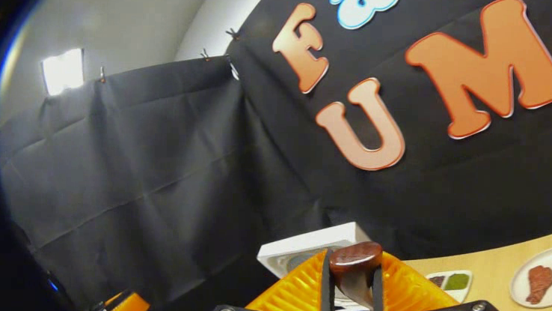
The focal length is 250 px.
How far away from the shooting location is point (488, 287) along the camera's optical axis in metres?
0.316

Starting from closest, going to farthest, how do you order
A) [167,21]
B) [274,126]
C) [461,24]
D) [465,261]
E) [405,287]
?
[405,287] < [461,24] < [465,261] < [274,126] < [167,21]

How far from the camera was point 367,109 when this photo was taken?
684mm

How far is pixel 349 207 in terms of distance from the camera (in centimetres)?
91.5

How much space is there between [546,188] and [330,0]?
3.100 ft

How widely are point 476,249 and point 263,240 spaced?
76.3 centimetres

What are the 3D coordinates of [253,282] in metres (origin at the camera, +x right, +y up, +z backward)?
(-0.115, -0.497, -0.739)

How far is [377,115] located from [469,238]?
56.8 centimetres

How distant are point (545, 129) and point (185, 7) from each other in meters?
2.263

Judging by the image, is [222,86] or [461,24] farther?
[222,86]

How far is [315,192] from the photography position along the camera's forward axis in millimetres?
1028

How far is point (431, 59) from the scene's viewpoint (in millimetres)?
463

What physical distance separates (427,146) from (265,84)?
0.734 m

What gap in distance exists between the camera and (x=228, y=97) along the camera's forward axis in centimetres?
108.4

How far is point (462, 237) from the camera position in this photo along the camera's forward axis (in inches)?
22.39

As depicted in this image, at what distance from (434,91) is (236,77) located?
0.955 m

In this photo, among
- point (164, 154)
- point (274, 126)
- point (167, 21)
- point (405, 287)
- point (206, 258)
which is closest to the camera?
point (405, 287)

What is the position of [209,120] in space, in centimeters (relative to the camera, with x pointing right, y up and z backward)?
(-28.9, 16.1, -98.7)

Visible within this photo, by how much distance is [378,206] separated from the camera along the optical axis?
802mm

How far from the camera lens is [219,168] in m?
0.904

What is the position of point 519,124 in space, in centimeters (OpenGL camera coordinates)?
(56.5, 8.2, -34.1)

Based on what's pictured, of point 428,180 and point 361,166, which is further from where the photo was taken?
point 361,166
